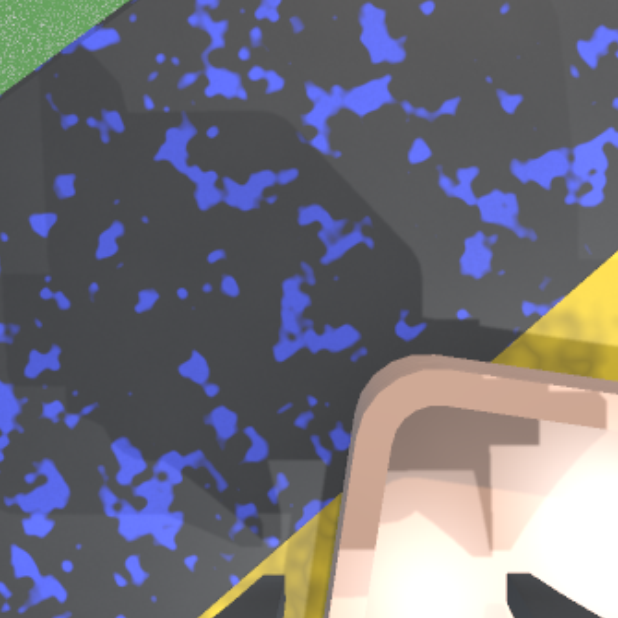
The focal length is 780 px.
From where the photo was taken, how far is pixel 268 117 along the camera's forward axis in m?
0.161

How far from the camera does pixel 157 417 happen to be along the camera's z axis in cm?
16.6

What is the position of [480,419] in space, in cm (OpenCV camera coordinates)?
(3.5, 2.3, 15.9)

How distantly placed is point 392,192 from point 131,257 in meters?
0.055

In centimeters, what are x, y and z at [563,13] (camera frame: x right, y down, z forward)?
(5.1, -5.9, 15.7)

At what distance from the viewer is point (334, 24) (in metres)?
0.159

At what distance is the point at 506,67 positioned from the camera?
0.519 feet

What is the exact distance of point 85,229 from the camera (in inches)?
6.46

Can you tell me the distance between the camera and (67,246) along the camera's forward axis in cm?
16.4

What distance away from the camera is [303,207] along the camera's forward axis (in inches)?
6.36

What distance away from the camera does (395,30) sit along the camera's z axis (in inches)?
6.25

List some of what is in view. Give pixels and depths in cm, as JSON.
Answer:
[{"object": "tray", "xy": [574, 522], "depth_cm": 16.0}]
